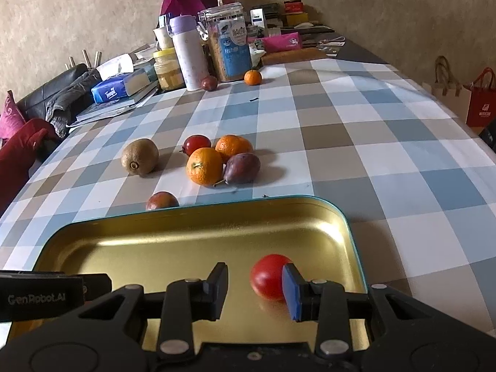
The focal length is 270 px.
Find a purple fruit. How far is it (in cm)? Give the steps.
Position in the image: (241, 167)
Opposite edges: (224, 170), (260, 166)
Apparent size = √((260 − 224)² + (170 − 166)²) = 36 px
Actual size ≈ 3.8 cm
Distance from the camera = focal length × actual size / apparent size = 270 × 3.8 / 36 = 28.5 cm
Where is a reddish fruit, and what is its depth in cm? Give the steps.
Position in the image: (197, 141)
Opposite edges: (180, 150), (207, 138)
Apparent size = √((207 − 180)² + (150 − 138)²) = 30 px
Actual size ≈ 3.9 cm
Distance from the camera = focal length × actual size / apparent size = 270 × 3.9 / 30 = 35.1 cm
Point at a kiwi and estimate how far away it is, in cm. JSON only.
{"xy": [140, 154], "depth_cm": 33.1}
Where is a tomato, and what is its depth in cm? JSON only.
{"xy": [266, 272], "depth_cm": 16.7}
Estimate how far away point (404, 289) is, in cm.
17.6
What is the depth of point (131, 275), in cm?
23.0
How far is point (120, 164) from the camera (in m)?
0.400
